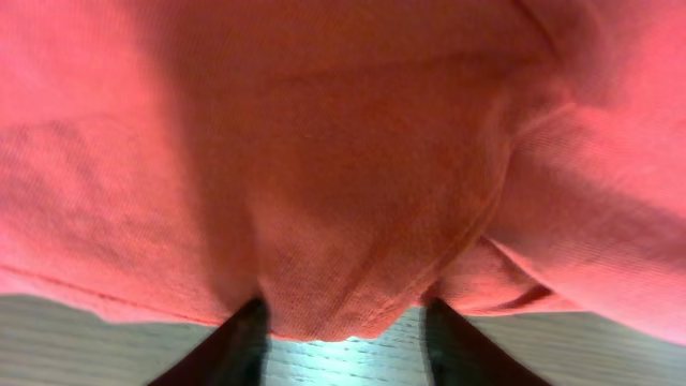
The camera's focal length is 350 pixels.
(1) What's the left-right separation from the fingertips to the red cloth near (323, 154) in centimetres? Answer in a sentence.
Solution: The lateral shift required before the jaws line up with the red cloth is 0.5 centimetres to the left.
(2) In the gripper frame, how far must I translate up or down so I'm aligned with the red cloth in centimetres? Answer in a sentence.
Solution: Viewed through the wrist-mounted camera, the red cloth is displaced vertically from the gripper's boresight by 4.1 centimetres up.
